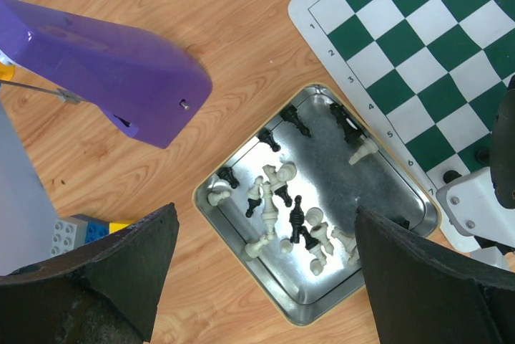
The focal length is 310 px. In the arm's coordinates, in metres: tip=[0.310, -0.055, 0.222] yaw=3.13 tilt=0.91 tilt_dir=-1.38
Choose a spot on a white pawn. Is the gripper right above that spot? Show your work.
White pawn: at (369, 148)
Spot straight below the gripper: (311, 190)
Offset right in the image ≈ 0.060 m
Offset up in the image ≈ 0.046 m
Image right, in the arm's axes = (cos(yaw), sin(yaw)) = (cos(3.13), sin(3.13)) = (-1.000, 0.012)
Image up, in the arm's axes = (-sin(yaw), cos(yaw)) = (-0.012, -1.000)
Move = offset right · image right + offset up · image up = 0.060 · (-1.000, 0.012) + 0.046 · (-0.012, -1.000) = (-0.061, -0.045) m
Goal = tip + move = (0.310, -0.055) + (-0.061, -0.045) = (0.249, -0.100) m
Distance to move = √((-0.061)² + (-0.045)²) = 0.076 m
Lined up (within 0.02 m)? 0.076 ≥ 0.02, so no
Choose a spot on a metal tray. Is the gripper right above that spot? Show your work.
Metal tray: at (335, 185)
Spot straight below the gripper: (311, 190)
Offset right in the image ≈ 0.027 m
Offset up in the image ≈ 0.006 m
Image right, in the arm's axes = (cos(yaw), sin(yaw)) = (cos(3.13), sin(3.13)) = (-1.000, 0.012)
Image up, in the arm's axes = (-sin(yaw), cos(yaw)) = (-0.012, -1.000)
Move = offset right · image right + offset up · image up = 0.027 · (-1.000, 0.012) + 0.006 · (-0.012, -1.000) = (-0.027, -0.006) m
Goal = tip + move = (0.310, -0.055) + (-0.027, -0.006) = (0.283, -0.061) m
Distance to move = √((-0.027)² + (-0.006)²) = 0.028 m
Lined up (within 0.02 m)? 0.028 ≥ 0.02, so no
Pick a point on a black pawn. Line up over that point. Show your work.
Black pawn: at (226, 178)
Spot straight below the gripper: (311, 190)
Offset right in the image ≈ -0.096 m
Offset up in the image ≈ 0.013 m
Image right, in the arm's axes = (cos(yaw), sin(yaw)) = (cos(3.13), sin(3.13)) = (-1.000, 0.012)
Image up, in the arm's axes = (-sin(yaw), cos(yaw)) = (-0.012, -1.000)
Move = offset right · image right + offset up · image up = -0.096 · (-1.000, 0.012) + 0.013 · (-0.012, -1.000) = (0.096, -0.014) m
Goal = tip + move = (0.310, -0.055) + (0.096, -0.014) = (0.406, -0.069) m
Distance to move = √(0.096² + (-0.014)²) = 0.097 m
Lined up before the move (within 0.02 m)? 0.097 ≥ 0.02, so no
